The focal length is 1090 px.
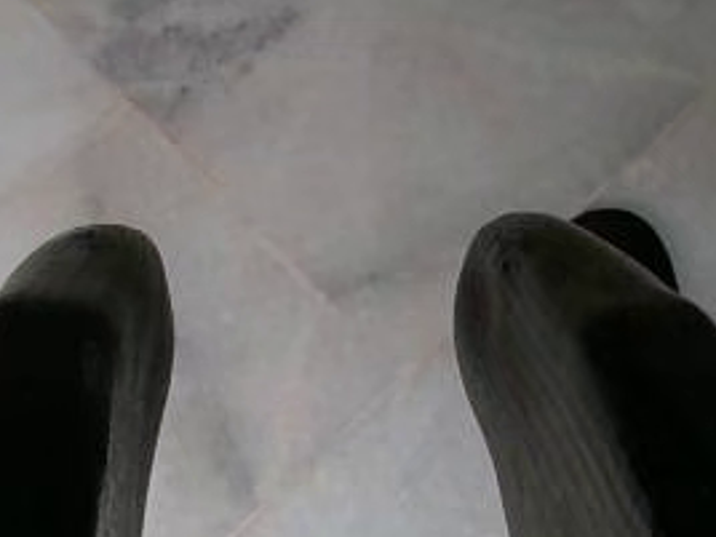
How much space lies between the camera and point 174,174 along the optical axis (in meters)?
0.701

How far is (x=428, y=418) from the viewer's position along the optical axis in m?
0.683

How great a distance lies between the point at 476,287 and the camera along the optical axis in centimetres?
10.1

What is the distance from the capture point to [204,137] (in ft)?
2.288

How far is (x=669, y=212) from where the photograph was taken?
65.7cm

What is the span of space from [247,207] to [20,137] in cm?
16.8

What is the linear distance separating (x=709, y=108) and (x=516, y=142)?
0.363 feet

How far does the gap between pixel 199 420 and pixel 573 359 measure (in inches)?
25.44

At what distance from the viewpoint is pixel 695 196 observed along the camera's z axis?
65.4cm

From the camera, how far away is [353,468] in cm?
69.1

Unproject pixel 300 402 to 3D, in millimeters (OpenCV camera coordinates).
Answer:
(-37, 84, 694)

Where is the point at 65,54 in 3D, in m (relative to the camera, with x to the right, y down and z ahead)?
(-0.198, -0.145, 0.710)

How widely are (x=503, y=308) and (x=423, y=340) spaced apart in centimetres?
59.1

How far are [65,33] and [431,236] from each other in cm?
28.1

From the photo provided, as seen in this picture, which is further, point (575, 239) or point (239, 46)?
point (239, 46)

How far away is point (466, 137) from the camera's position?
2.207ft

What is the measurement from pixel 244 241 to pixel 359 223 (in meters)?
0.075

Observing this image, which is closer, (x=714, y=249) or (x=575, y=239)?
(x=575, y=239)

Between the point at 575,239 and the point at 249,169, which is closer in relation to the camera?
the point at 575,239

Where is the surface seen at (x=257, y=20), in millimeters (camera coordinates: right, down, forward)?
(-65, -161, 689)

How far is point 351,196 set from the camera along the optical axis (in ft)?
2.246
